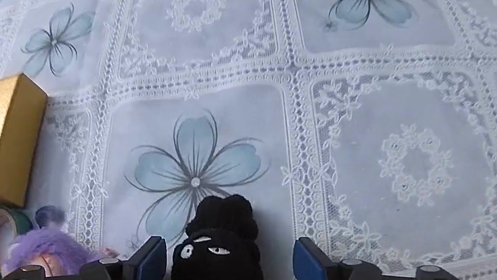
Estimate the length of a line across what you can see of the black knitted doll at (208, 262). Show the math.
True span ≈ 3.9 cm
Edge pixels: (172, 267), (260, 257)
Span in the image = √((260 - 172)² + (267 - 257)²) = 89 px
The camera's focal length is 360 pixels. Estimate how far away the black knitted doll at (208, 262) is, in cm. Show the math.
Distance from the camera = focal length · true span / span in the image = 360 · 3.9 / 89 = 15.8 cm
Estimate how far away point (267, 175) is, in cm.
19.0
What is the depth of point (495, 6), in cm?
20.0
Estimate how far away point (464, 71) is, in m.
0.188
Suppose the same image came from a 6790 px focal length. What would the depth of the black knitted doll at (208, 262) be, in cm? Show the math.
Distance from the camera = focal length · true span / span in the image = 6790 · 3.9 / 89 = 297.5 cm
